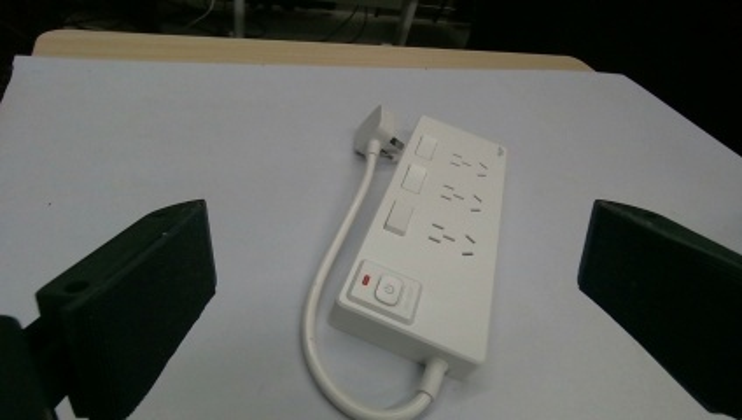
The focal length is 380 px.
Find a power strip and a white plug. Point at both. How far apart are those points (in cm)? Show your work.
Power strip: at (429, 245), depth ≈ 24.5 cm
White plug: at (378, 135), depth ≈ 30.8 cm
Offset across the image ≈ 8.9 cm
Depth offset = 30.8 - 24.5 = 6.3 cm
Straight-line distance = √(offset across the image² + depth offset²) = √(8.9² + 6.3²) = 10.9 cm
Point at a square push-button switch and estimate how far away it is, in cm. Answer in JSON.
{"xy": [385, 289], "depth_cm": 21.2}
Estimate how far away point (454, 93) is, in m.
0.44
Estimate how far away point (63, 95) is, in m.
0.29
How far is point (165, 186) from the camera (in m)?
0.26
